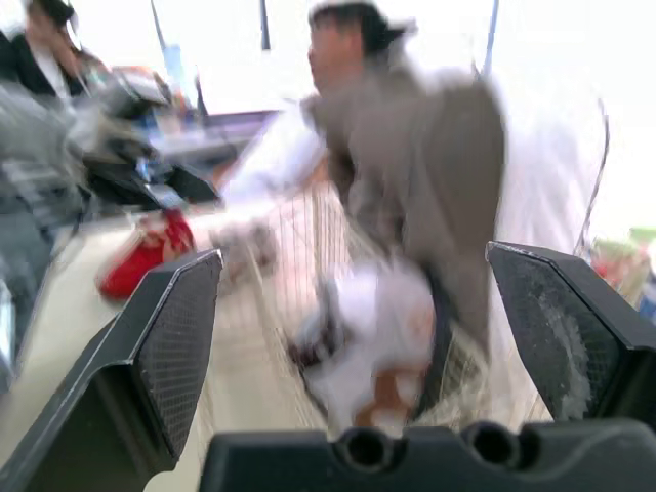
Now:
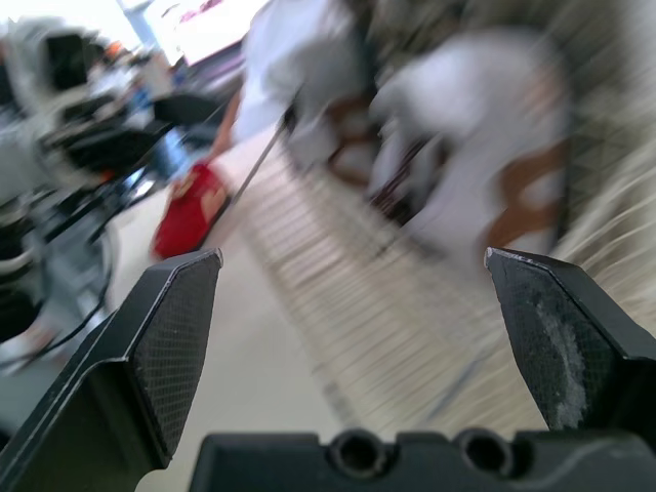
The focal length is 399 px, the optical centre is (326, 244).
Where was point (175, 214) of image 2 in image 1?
[136, 256]
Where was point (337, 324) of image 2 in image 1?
[237, 421]
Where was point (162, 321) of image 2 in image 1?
on the gripper
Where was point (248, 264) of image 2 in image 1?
hidden
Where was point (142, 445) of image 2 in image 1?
on the gripper
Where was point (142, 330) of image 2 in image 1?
on the gripper
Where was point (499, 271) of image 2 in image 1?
on the gripper
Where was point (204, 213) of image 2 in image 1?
[161, 267]
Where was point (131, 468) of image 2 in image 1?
on the gripper
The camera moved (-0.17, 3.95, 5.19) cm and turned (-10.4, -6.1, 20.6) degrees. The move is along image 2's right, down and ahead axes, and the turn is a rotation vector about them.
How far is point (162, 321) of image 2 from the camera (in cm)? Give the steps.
Match in image 1: it moves with the camera, so can't triangulate
Depth ≈ 6.9 cm
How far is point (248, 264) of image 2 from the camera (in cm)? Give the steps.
Match in image 1: hidden, so can't triangulate
Depth ≈ 46.9 cm
